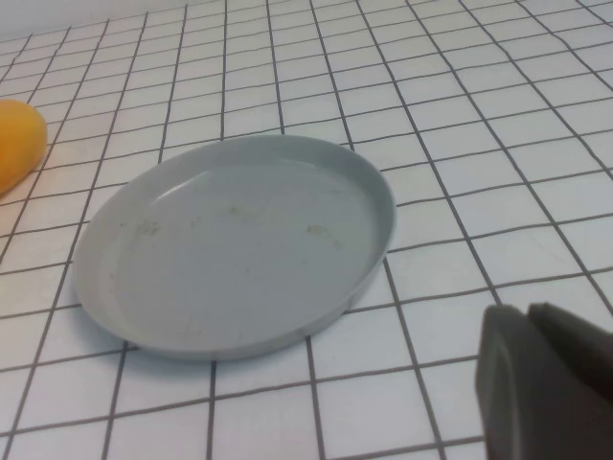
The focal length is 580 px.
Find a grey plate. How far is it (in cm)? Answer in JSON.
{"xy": [239, 246], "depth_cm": 37.1}
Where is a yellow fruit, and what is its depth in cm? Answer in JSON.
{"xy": [22, 124], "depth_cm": 48.2}
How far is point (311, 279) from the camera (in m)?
0.336
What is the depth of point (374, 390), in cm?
27.5
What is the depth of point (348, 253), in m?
0.346
